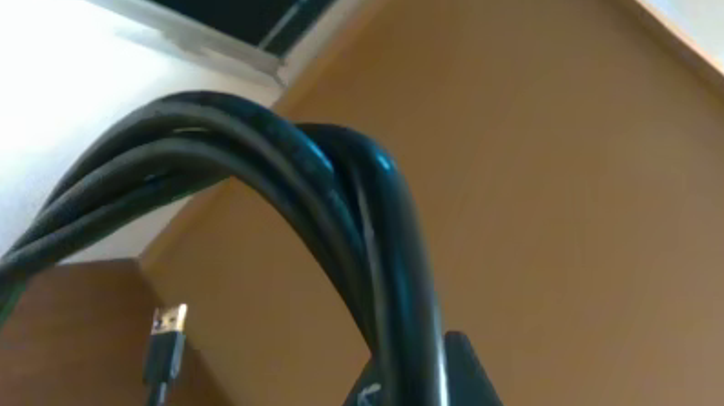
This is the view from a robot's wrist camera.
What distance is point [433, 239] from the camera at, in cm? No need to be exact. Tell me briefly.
Point [433, 239] has a depth from the camera of 80 centimetres.
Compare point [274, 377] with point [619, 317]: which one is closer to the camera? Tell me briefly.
The nearer to the camera, of point [274, 377] and point [619, 317], is point [619, 317].
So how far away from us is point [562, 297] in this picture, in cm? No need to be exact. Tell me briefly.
Point [562, 297] is at a depth of 72 centimetres.
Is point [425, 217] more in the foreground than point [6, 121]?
no
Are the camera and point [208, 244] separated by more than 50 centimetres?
yes
